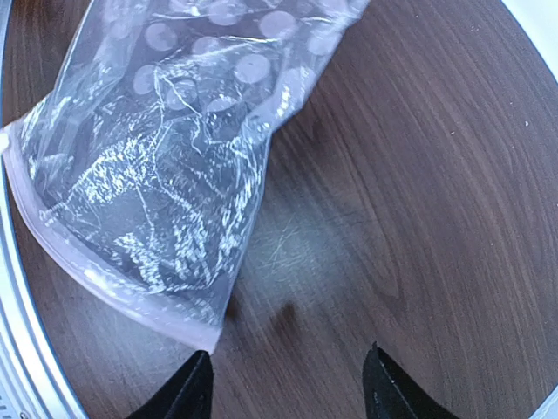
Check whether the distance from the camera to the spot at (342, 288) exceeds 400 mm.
nope

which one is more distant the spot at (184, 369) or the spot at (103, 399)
the spot at (103, 399)

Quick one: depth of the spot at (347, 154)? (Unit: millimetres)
226 mm

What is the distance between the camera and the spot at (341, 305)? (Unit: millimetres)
207 mm

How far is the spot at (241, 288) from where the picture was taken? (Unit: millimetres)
201 mm

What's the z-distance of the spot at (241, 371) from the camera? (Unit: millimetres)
192 mm

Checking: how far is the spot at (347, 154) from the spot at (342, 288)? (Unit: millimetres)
103 mm

